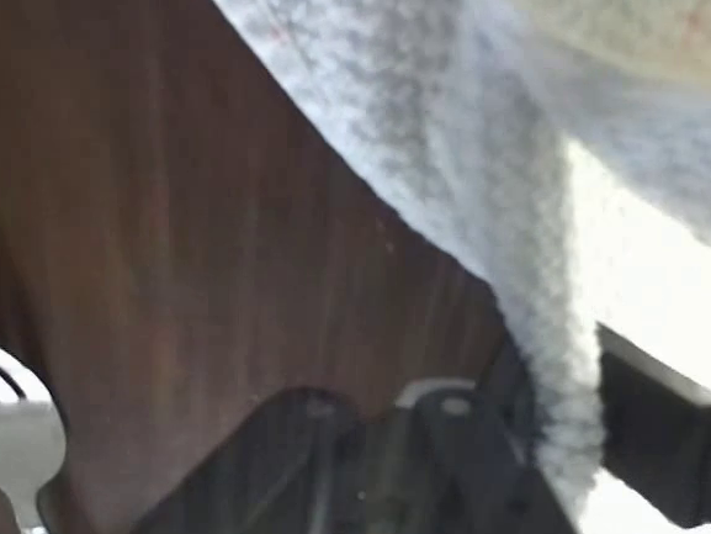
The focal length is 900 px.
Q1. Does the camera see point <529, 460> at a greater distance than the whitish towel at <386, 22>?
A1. no

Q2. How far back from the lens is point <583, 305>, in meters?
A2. about 0.151 meters

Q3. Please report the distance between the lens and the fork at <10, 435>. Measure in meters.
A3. about 0.221 meters

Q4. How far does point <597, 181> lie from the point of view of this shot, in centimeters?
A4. about 15.7 centimeters

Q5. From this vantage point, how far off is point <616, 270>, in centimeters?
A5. about 16.6 centimeters

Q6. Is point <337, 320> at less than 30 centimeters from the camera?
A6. yes

